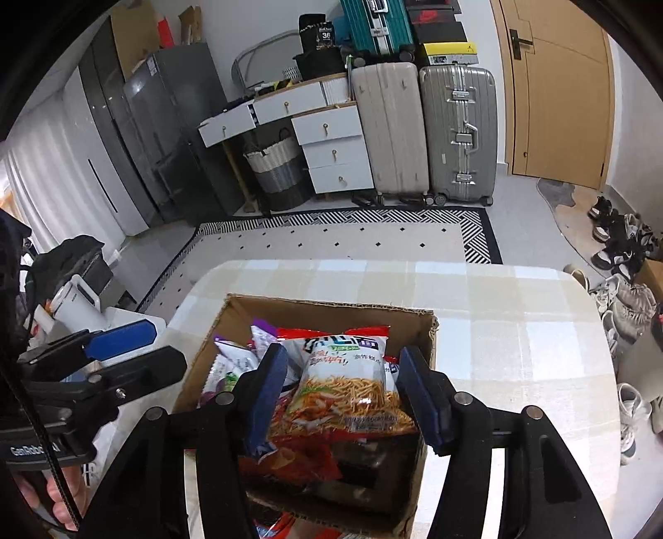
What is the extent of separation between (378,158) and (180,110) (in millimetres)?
1456

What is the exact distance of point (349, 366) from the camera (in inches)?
6.26

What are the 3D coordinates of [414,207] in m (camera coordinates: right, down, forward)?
(0.414, -0.460, 1.397)

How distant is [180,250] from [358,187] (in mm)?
1491

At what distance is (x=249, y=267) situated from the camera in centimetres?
45.6

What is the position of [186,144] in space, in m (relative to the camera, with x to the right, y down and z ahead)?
(-1.150, -1.049, 1.387)

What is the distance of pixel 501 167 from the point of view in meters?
1.519

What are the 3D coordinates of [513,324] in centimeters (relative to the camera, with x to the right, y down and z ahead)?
(21.4, 4.7, 26.6)

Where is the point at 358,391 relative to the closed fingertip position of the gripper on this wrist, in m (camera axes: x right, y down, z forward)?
(0.008, 0.028, 0.018)

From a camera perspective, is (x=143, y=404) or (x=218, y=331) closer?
(x=218, y=331)

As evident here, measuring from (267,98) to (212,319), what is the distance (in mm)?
1348

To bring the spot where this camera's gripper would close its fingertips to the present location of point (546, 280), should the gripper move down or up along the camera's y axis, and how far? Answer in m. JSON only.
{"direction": "up", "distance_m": 0.046}

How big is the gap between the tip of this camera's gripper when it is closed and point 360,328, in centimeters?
7.3

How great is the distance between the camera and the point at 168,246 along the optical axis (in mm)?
1888

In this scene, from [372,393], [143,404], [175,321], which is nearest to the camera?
[372,393]

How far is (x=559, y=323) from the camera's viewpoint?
0.801 feet

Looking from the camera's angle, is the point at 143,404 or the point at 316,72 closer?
the point at 143,404

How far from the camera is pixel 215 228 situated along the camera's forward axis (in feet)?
5.950

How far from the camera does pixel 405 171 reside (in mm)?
1312

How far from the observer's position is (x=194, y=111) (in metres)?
1.298

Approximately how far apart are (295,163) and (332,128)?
0.421 metres

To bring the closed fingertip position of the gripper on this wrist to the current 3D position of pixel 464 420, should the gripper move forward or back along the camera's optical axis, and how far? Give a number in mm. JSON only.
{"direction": "back", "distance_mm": 66}

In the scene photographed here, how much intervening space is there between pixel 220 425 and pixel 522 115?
2.105 m

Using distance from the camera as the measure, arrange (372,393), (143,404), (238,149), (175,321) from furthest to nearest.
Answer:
1. (238,149)
2. (175,321)
3. (143,404)
4. (372,393)

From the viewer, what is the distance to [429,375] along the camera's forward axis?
0.088 m

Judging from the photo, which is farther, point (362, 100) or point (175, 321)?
point (362, 100)

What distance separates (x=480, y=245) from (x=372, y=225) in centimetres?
58.2
